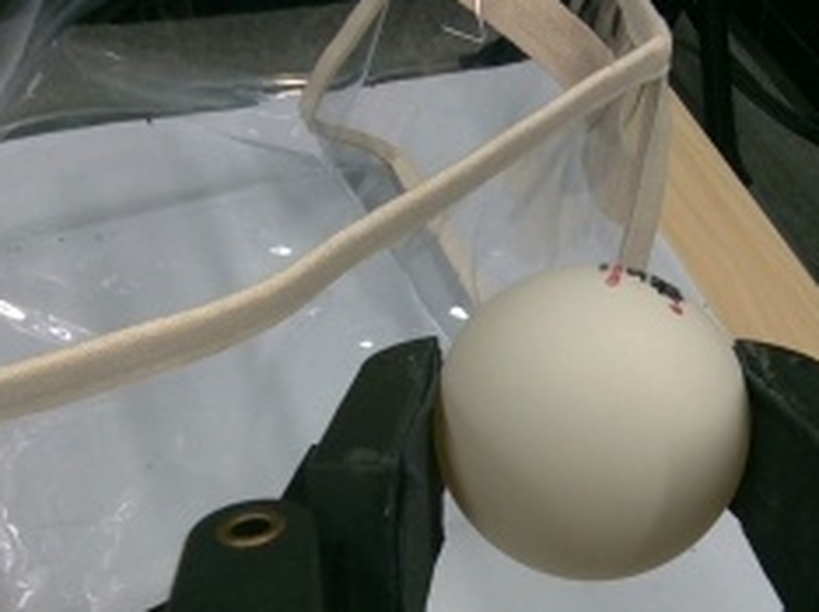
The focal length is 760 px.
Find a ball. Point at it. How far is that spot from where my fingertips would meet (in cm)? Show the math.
Where the fingertips would meet: pixel (583, 400), depth ≈ 11.2 cm
Ball: pixel (589, 421), depth ≈ 8.2 cm
Ahead = object depth - fingertip depth = 8.2 - 11.2 = -3.0 cm
Right of the fingertips ≈ -0.2 cm
Down from the fingertips ≈ 0.0 cm
Straight-line distance = √(ahead² + right² + down²) = √((-3.0)² + (-0.2)² + 0.0²) = 3.0 cm
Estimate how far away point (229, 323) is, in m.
0.123
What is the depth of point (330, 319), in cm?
37.0
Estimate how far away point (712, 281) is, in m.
0.454
